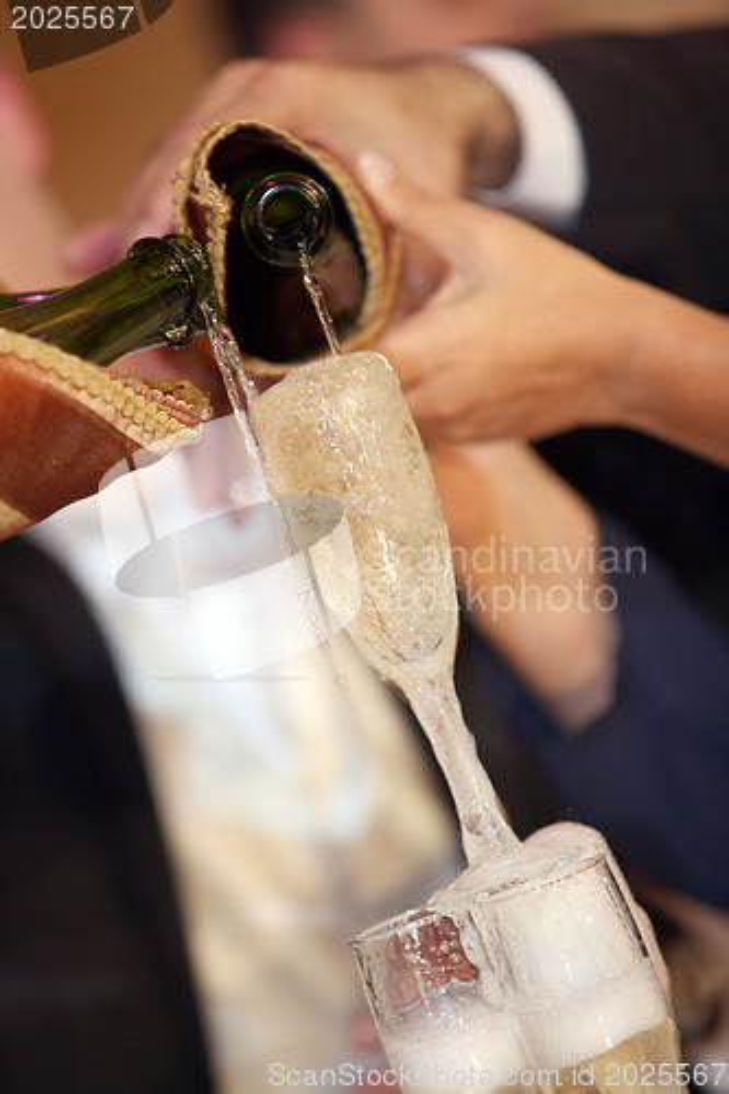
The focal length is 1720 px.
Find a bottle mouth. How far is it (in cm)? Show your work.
Pixel: (287, 217)
Edge pixels: (255, 250), (318, 184)
Span in the image = sqrt((318 - 255)^2 + (250 - 184)^2) = 91 px
Real span: about 2.7 cm
Distance from the camera = focal length * real span / span in the image = 1720 * 2.7 / 91 = 51.0 cm
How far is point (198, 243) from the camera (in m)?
0.505
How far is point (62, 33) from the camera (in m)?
0.555
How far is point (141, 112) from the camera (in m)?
0.627
